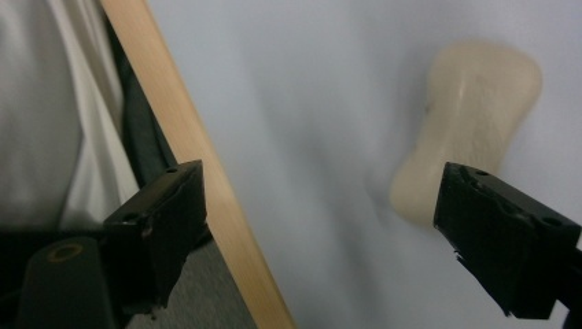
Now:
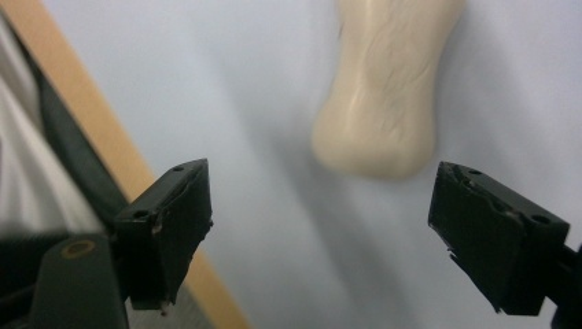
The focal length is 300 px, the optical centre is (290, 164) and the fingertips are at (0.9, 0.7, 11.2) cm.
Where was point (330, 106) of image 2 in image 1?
[410, 167]
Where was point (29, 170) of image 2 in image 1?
[103, 168]
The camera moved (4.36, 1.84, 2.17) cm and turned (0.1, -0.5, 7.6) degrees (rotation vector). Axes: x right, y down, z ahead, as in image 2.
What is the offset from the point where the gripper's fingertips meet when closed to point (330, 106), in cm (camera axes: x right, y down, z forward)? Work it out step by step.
Match in image 1: (410, 167)
Lens distortion: small
Without the rotation = (410, 167) rotated by (-0.1, 0.5, -7.6) degrees = (412, 151)
Disparity in x = 412 − 330 = 82 px
Pixels from centre = 412 − 290 = 122 px
Depth = (focal length × move right − pixels from centre × move ahead) ÷ disparity = (300 × 4.36 − 122 × 2.17) ÷ 82 = (1308 − 264.74) ÷ 82 = 1043.26 ÷ 82 = 12.7 cm
Right of the camera = (x − centre x) × depth ÷ focal length = (330 − 290) × 12.7 ÷ 300 = 1.7 cm
Down from the camera = (y − centre y) × depth ÷ focal length = (106 − 164) × 12.7 ÷ 300 = -2.5 cm
From the fingertips = (right, down, depth) − fingertips = (1.7, -2.5, 12.7) − (0.9, 0.7, 11.2) = (0.8, -3.2, 1.5) cm
Between the fingers? no
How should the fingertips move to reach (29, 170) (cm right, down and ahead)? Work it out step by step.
Match in image 1: (103, 168)
Lens distortion: small
Without the rotation = (103, 168) rotated by (-0.1, 0.5, -7.6) degrees = (109, 193)
Disparity in x = 109 − 29 = 80 px
Pixels from centre = 109 − 290 = -181 px
Depth = (focal length × move right − pixels from centre × move ahead) ÷ disparity = (300 × 4.36 − (-181) × 2.17) ÷ 80 = (1308 − (-392.77)) ÷ 80 = 1700.77 ÷ 80 = 21.3 cm
Right of the camera ≈ -18.8 cm
Down from the camera ≈ 0.5 cm
From the fingertips = (right, down, depth) − fingertips = (-18.8, 0.5, 21.3) − (0.9, 0.7, 11.2) = (-19.7, -0.2, 10.1) cm
Between the fingers? no
